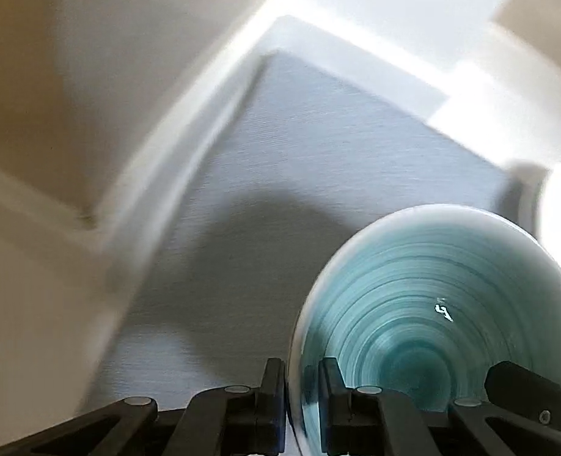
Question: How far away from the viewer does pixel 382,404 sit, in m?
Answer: 0.093 m.

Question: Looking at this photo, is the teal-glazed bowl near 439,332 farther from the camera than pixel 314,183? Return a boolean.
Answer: False

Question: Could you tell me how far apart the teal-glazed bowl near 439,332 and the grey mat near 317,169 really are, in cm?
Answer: 14.7 cm.

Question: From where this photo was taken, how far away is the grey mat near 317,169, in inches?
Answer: 11.5 in.

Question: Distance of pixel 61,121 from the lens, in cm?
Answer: 13.5 cm.

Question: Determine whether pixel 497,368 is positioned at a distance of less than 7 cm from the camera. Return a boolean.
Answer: False

